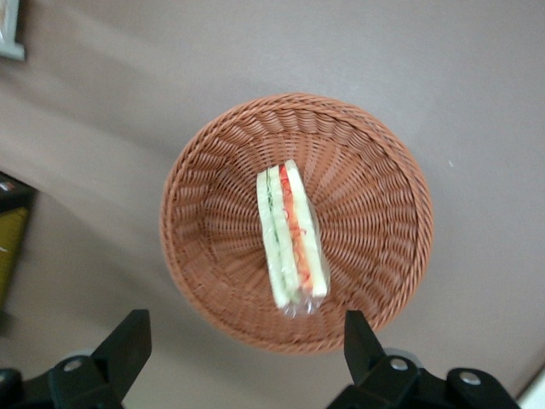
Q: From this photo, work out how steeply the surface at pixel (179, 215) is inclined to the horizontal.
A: approx. 60 degrees
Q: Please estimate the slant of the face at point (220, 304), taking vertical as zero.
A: approx. 33 degrees
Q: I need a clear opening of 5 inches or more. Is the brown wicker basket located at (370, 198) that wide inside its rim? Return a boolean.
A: true
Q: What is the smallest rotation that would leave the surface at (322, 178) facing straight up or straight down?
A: approx. 12 degrees
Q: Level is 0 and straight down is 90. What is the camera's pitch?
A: approx. 76 degrees
